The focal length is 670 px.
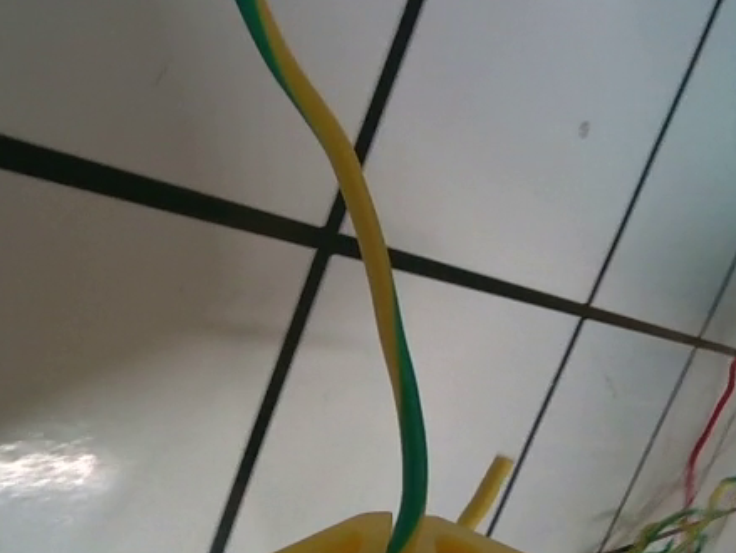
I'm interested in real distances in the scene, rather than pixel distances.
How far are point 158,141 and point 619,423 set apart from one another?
197 millimetres

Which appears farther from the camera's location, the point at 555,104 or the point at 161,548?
the point at 555,104

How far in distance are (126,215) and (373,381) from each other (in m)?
0.064

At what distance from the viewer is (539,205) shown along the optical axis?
0.503 ft

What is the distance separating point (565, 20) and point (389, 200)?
55 millimetres

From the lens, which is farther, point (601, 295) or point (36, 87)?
point (601, 295)

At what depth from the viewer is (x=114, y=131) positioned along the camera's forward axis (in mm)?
87

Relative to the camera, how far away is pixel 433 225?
0.433 feet

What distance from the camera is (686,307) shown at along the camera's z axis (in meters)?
0.235

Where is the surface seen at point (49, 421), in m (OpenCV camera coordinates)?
(-0.045, 0.021, 0.094)

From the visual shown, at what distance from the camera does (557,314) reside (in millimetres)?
176

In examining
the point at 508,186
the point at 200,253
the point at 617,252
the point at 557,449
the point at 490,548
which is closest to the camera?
the point at 490,548

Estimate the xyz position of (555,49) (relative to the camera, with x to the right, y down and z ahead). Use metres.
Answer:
(0.039, -0.047, 0.138)

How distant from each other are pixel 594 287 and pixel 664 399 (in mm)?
100

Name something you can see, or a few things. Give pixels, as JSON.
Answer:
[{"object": "yellow-green cable", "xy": [361, 237]}]

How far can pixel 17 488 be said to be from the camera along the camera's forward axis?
94 mm

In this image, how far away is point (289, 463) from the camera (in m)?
0.129

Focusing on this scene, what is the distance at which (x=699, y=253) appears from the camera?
0.225 meters
